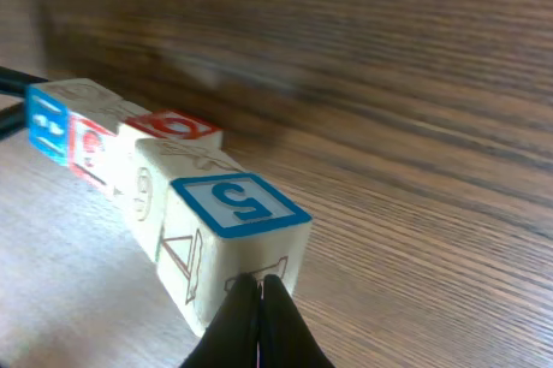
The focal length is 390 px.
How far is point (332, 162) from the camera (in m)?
0.142
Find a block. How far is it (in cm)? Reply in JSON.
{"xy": [58, 98], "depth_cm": 17.0}
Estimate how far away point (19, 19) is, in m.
0.220
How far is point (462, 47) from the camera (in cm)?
11.2
